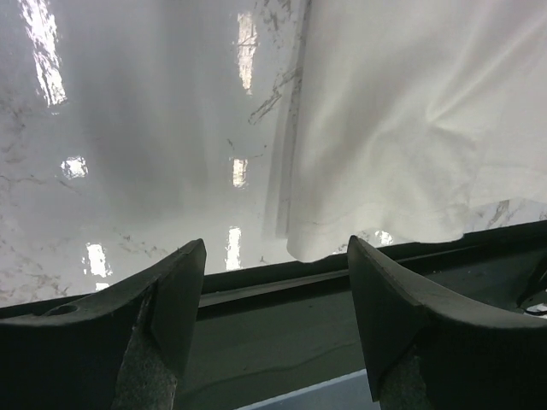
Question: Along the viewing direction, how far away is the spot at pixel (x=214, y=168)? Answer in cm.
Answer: 15.8 centimeters

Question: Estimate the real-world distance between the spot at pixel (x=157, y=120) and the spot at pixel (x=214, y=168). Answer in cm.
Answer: 3.3 centimeters

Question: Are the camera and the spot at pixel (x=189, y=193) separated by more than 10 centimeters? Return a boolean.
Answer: True

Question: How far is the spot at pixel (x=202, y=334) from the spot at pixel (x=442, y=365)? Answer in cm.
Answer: 17.8 centimeters

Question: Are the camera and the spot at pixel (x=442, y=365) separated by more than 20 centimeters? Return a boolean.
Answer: False

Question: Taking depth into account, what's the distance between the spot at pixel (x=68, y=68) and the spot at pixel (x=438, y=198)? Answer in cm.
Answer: 20.1 centimeters

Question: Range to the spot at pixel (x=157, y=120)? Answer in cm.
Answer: 13.7 centimeters

